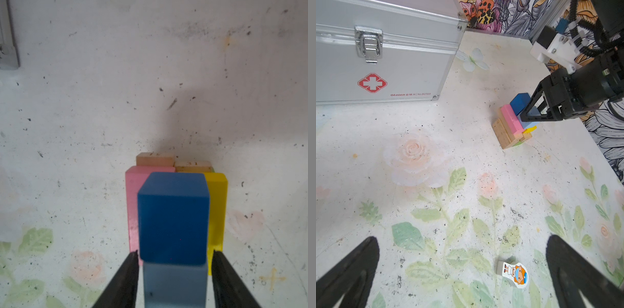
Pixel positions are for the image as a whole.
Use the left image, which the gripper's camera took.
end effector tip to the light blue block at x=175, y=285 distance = 2 centimeters
